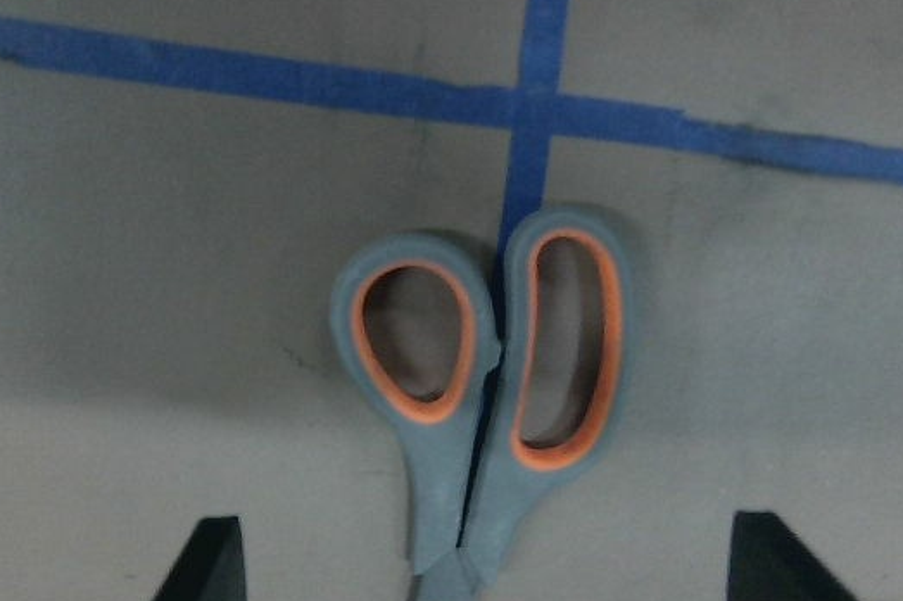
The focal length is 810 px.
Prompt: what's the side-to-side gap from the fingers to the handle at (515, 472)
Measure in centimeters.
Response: Maybe 1.0 centimeters to the right.

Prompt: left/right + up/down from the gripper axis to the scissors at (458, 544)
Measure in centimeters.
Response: It's 0.5 centimeters to the left and 3.2 centimeters down.

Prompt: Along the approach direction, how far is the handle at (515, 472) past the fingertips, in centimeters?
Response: 5.5 centimeters ahead.

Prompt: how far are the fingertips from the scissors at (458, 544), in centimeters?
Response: Around 6.6 centimeters to the scissors at (458, 544).

